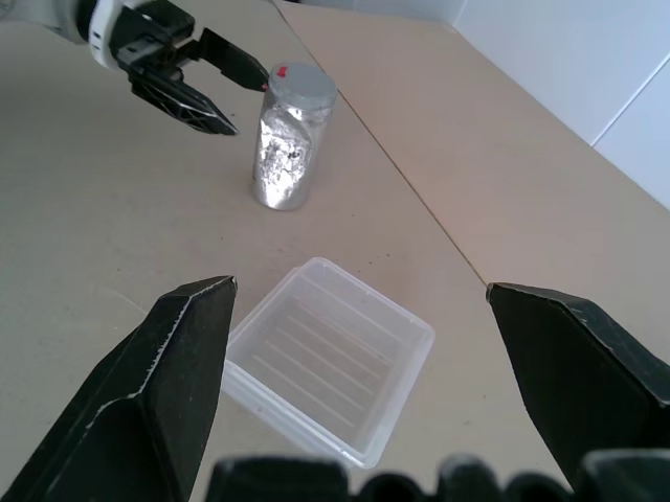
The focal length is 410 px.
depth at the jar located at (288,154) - 318 mm
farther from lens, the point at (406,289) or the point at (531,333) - the point at (406,289)
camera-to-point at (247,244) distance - 323 mm
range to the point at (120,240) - 290 mm
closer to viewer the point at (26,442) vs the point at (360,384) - the point at (26,442)
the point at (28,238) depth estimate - 272 mm
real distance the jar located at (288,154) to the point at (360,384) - 175 mm
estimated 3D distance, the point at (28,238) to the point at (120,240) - 55 mm
